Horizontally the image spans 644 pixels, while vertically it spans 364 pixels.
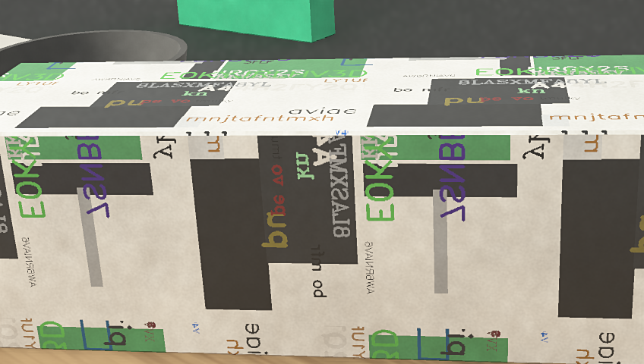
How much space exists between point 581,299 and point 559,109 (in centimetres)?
4.7

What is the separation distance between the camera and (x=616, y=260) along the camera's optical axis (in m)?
0.26

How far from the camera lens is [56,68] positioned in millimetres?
329

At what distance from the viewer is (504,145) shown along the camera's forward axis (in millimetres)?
255

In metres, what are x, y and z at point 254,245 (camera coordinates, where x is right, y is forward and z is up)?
(-0.017, 0.274, -0.016)

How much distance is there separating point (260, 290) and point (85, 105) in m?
0.07

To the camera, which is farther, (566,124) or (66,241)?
(66,241)

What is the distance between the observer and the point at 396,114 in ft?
0.89

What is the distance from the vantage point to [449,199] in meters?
0.26

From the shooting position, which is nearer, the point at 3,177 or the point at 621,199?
the point at 621,199

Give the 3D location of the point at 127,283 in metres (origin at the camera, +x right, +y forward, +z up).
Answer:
(-0.051, 0.284, -0.027)

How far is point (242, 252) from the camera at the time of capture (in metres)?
0.28

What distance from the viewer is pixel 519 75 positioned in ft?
0.97

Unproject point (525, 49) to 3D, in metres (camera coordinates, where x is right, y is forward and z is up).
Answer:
(0.545, 2.907, 0.356)

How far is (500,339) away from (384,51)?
2.73 m

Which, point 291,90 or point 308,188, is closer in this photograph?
point 308,188

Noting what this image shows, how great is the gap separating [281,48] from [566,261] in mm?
2822

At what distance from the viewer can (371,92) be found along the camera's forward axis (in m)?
0.29

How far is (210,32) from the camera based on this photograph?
129.34 inches

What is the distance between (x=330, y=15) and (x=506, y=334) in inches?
114.60

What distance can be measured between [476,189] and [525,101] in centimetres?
3.0
